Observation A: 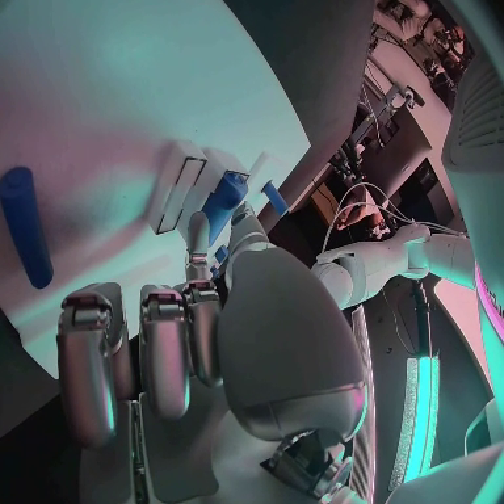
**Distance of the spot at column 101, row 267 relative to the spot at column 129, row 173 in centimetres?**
approximately 7 centimetres

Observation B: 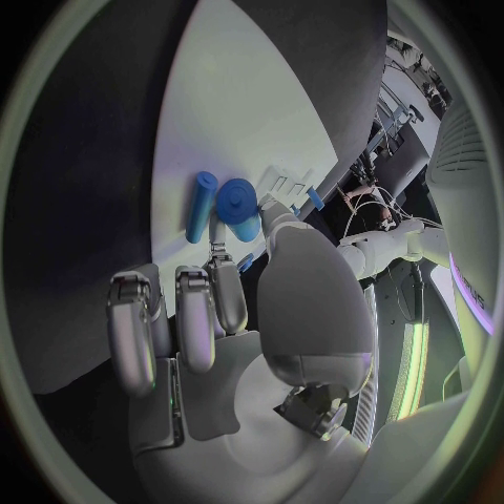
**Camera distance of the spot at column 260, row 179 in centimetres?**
approximately 14 centimetres

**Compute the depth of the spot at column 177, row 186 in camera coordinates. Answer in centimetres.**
approximately 8 centimetres

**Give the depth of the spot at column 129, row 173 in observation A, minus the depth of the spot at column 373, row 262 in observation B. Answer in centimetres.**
-24 centimetres

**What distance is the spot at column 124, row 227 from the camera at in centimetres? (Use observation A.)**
approximately 10 centimetres

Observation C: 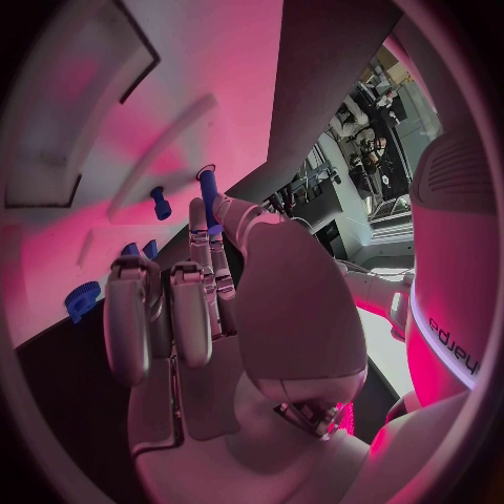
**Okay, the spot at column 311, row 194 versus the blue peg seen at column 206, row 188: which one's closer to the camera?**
the blue peg seen at column 206, row 188

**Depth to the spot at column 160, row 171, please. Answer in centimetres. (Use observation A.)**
approximately 10 centimetres

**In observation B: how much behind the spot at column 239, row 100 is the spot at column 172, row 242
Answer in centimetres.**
approximately 6 centimetres

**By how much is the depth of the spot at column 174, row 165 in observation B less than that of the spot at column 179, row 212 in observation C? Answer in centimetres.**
10 centimetres

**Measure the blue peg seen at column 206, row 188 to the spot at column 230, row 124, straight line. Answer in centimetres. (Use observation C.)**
approximately 5 centimetres

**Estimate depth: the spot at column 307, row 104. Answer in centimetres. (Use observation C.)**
approximately 13 centimetres

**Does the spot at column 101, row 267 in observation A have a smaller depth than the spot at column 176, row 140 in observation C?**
no

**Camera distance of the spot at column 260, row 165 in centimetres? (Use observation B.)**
approximately 12 centimetres

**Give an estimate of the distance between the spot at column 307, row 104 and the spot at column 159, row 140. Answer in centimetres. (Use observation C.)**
approximately 17 centimetres

